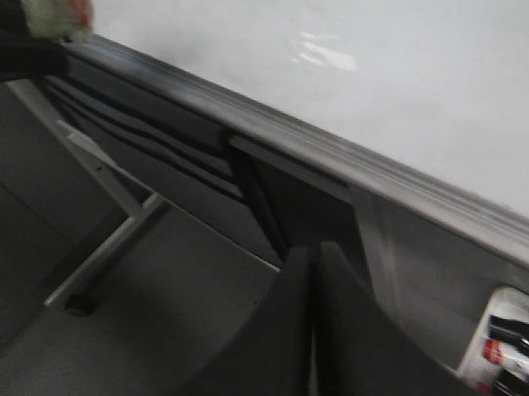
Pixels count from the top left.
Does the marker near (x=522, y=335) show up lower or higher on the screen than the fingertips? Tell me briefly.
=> In the picture, the marker near (x=522, y=335) appears lower than the fingertips.
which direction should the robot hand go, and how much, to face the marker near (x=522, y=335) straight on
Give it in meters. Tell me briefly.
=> Just 0.136 meters right and 0.150 meters down.
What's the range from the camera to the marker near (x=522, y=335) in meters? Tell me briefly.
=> Roughly 0.313 meters.
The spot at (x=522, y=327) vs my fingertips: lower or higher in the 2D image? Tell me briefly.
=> In the 2D image, the spot at (x=522, y=327) appears lower than the fingertips.
